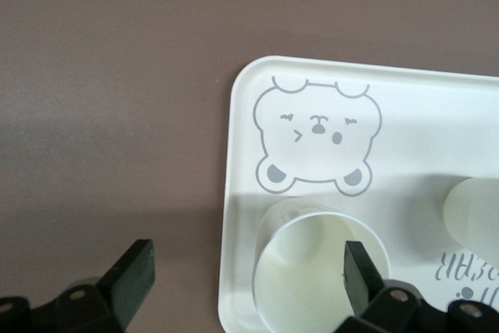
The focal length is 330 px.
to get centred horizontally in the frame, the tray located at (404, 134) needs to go left.
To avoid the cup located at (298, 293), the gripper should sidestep left.
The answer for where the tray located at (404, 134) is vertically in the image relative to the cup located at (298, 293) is up.
